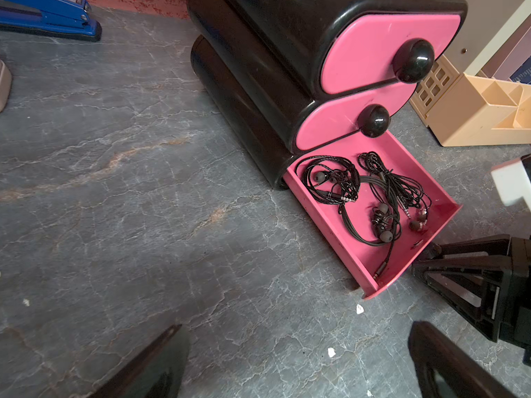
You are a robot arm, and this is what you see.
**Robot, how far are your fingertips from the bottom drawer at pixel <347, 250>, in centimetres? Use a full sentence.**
The gap from the gripper tips to the bottom drawer at pixel <347, 250> is around 12.9 cm.

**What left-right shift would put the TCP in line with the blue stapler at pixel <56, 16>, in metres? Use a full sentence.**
The TCP must translate sideways to align with the blue stapler at pixel <56, 16>, by 0.292 m left.

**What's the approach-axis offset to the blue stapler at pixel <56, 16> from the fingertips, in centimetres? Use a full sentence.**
The forward offset of the blue stapler at pixel <56, 16> from the gripper's fingertips along the tool axis is 28.1 cm.

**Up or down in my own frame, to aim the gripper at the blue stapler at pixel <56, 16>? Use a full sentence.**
To aim directly at the blue stapler at pixel <56, 16>, the end effector must shift, in its own frame, up.

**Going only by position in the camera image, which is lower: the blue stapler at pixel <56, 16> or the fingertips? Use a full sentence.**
The fingertips are lower in the camera image.

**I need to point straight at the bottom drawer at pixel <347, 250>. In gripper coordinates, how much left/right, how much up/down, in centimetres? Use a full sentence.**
The sideways and vertical offset from the gripper's axis to the bottom drawer at pixel <347, 250> is 4.4 cm right and 4.8 cm down.

